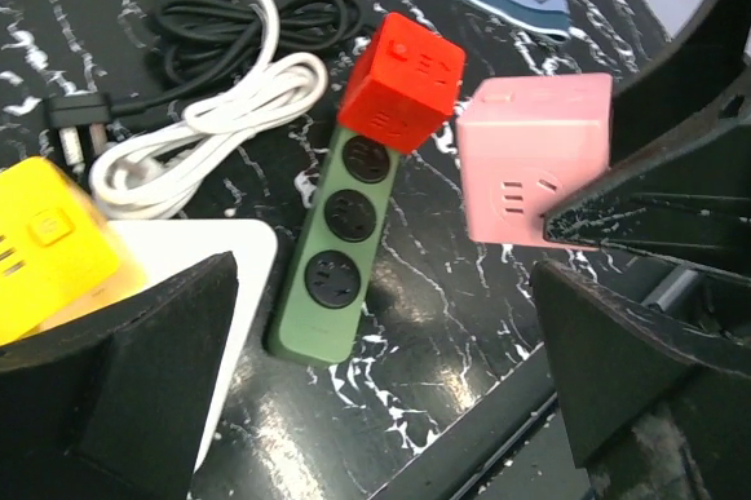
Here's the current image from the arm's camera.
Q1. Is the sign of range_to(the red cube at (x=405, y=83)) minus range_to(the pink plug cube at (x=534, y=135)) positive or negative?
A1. Positive

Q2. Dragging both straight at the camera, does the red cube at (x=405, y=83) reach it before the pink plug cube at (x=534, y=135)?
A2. No

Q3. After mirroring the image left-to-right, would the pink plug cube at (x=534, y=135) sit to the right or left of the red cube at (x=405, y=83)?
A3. Left

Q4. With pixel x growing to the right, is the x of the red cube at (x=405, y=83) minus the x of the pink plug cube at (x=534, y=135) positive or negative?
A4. Negative

